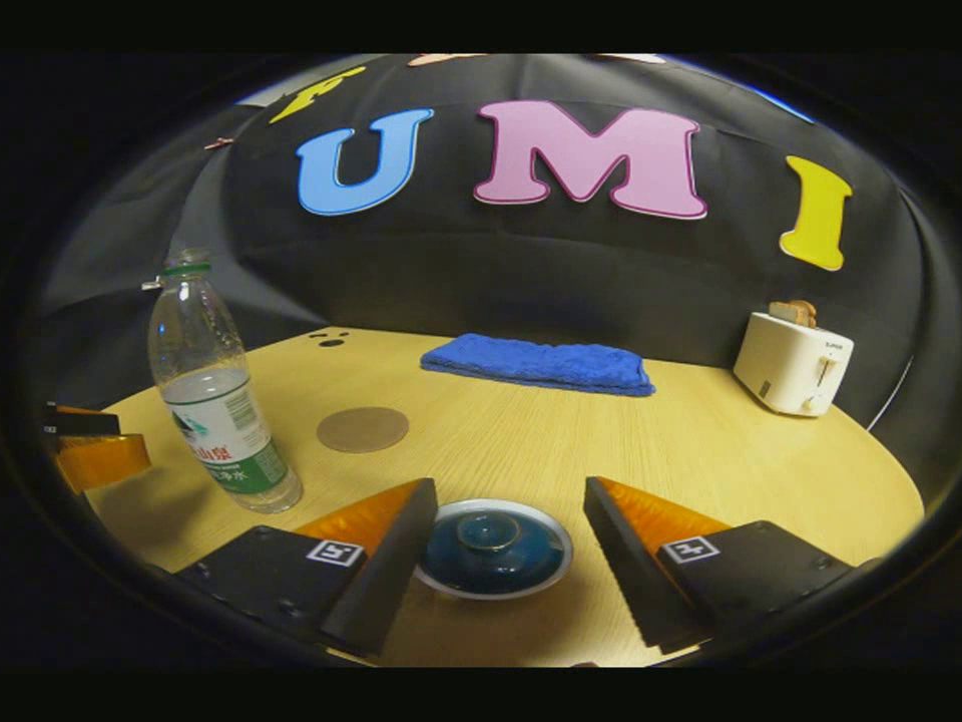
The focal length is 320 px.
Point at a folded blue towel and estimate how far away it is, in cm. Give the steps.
Location: (536, 363)
Endpoints: (427, 352), (646, 373)
Apparent size = sqrt((646 - 427)^2 + (373 - 352)^2) = 220 px
Actual size ≈ 35.4 cm
Depth = focal length * actual size / apparent size = 320 * 35.4 / 220 = 51.5 cm
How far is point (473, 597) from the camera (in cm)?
11.2
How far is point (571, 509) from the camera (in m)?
0.220
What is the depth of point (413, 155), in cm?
48.7
